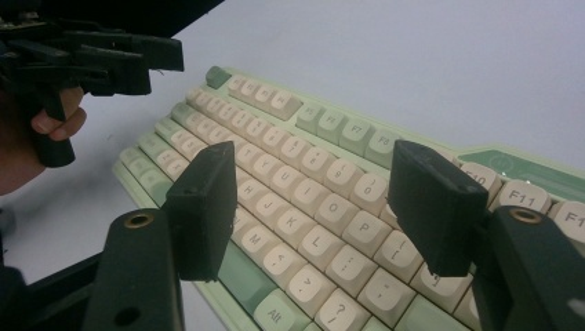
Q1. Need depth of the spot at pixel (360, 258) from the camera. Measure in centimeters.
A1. 13.5 cm.

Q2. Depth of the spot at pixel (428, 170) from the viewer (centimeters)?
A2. 8.0 cm.

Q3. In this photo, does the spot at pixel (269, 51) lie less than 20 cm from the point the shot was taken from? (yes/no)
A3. No.

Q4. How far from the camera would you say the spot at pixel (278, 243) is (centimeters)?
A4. 15.4 cm.

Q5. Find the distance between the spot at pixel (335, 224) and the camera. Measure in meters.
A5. 0.150 m.

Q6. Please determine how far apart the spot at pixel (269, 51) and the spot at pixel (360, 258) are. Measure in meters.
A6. 0.281 m.

